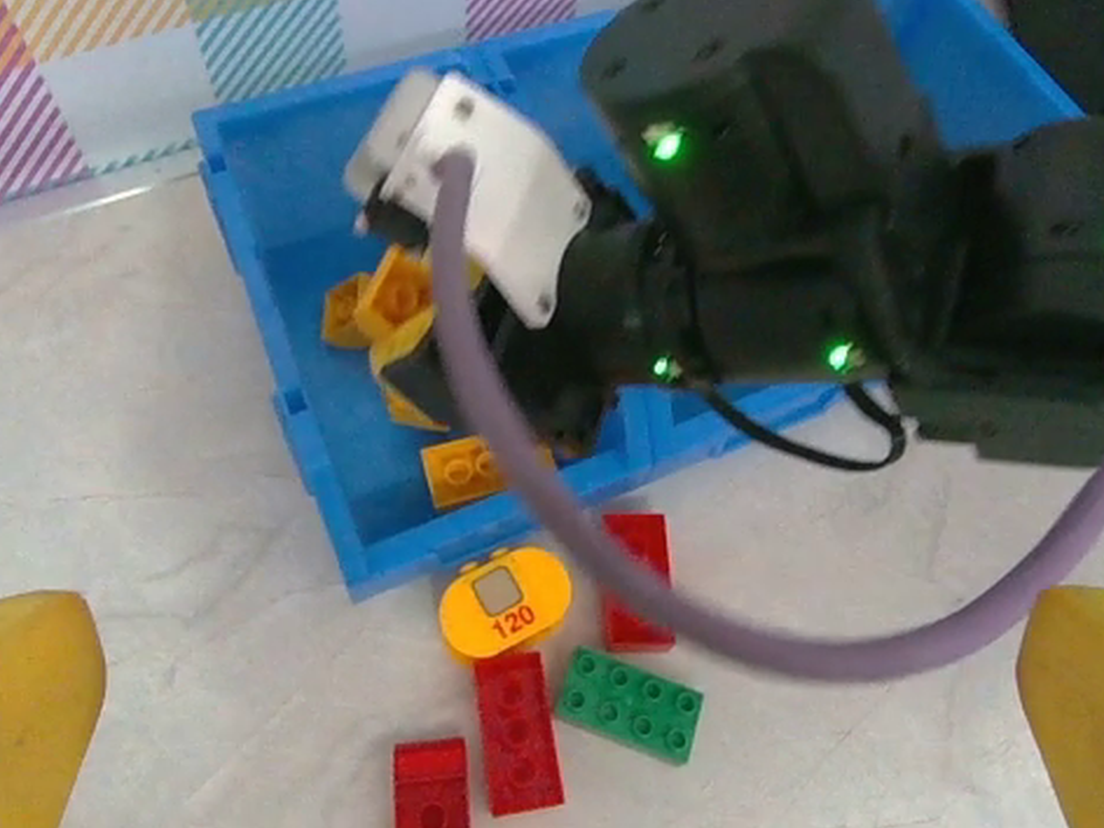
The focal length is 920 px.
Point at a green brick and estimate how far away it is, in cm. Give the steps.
Location: (613, 698)
Endpoints: (566, 679), (697, 732)
Span in pixels = √((697 − 566)² + (732 − 679)²) = 141 px
Real span ≈ 6.4 cm
Distance from the camera = focal length × real span / span in pixels = 920 × 6.4 / 141 = 41.8 cm
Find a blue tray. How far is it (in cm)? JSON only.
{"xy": [274, 150], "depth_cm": 49.0}
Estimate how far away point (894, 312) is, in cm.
22.4
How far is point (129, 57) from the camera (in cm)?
53.5
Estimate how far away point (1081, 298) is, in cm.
20.1
